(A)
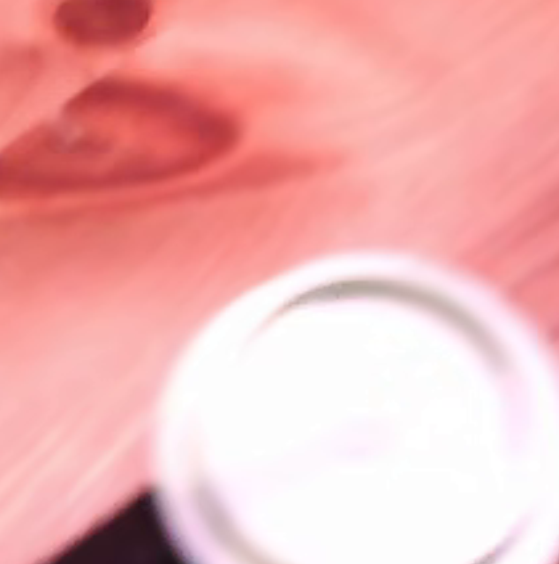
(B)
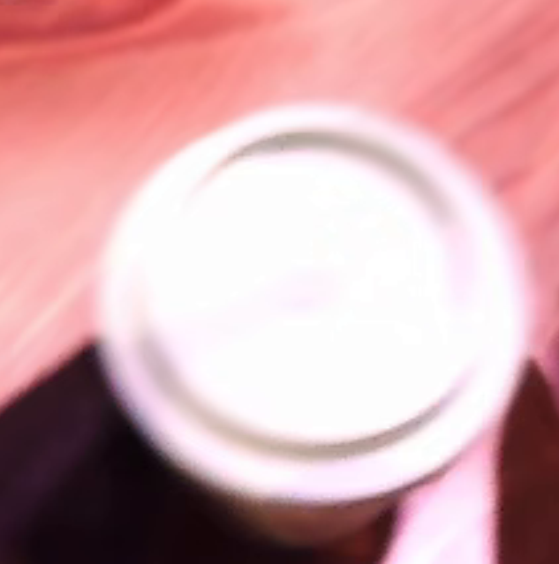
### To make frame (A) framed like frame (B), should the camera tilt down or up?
down

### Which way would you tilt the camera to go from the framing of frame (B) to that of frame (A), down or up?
up

